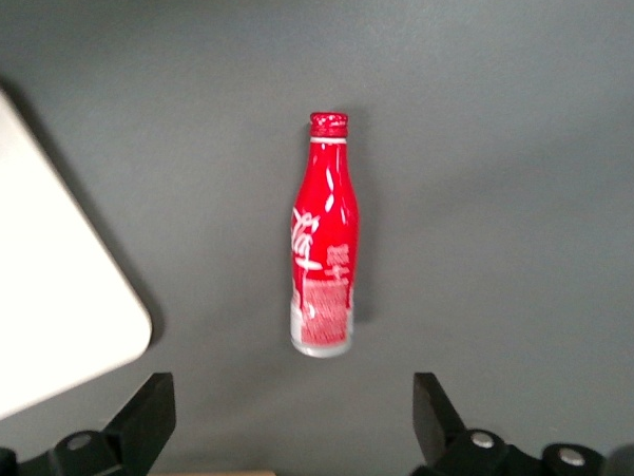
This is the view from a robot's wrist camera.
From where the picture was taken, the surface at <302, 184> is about 30.0 centimeters away.
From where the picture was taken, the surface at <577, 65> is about 31.0 centimeters away.
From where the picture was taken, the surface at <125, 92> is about 31.0 centimeters away.
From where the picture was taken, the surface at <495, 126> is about 32.0 centimeters away.
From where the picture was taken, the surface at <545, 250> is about 34.8 centimeters away.
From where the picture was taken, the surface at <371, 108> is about 31.6 centimeters away.
